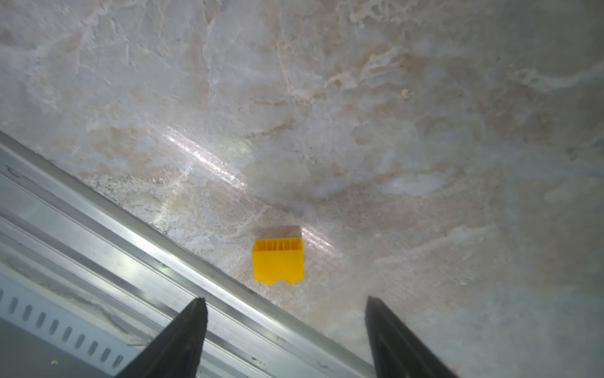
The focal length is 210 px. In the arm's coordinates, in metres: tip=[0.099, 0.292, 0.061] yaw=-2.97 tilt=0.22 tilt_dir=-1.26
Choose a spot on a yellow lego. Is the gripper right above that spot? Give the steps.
Yellow lego: pixel (277, 255)
Spot straight below the gripper: (294, 262)
Offset right in the image ≈ -0.009 m
Offset up in the image ≈ 0.005 m
Image right, in the arm's axes = (cos(yaw), sin(yaw)) = (cos(-2.97), sin(-2.97)) = (-0.985, -0.171)
Image up, in the arm's axes = (-sin(yaw), cos(yaw)) = (0.171, -0.985)
Move = offset right × image right + offset up × image up = -0.009 × (-0.985, -0.171) + 0.005 × (0.171, -0.985) = (0.010, -0.003) m
Goal = tip + move = (0.099, 0.292) + (0.010, -0.003) = (0.109, 0.289) m
Length of the move = √(0.010² + (-0.003)²) = 0.010 m
Lined up (within 0.02 m)? 0.010 < 0.02, so yes
